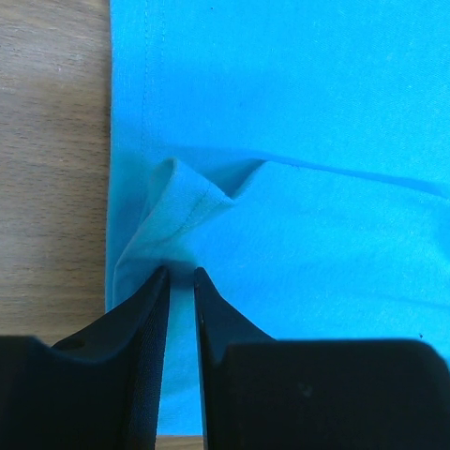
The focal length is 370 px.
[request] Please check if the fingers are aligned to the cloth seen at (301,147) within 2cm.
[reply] no
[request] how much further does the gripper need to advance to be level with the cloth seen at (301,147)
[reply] approx. 39mm
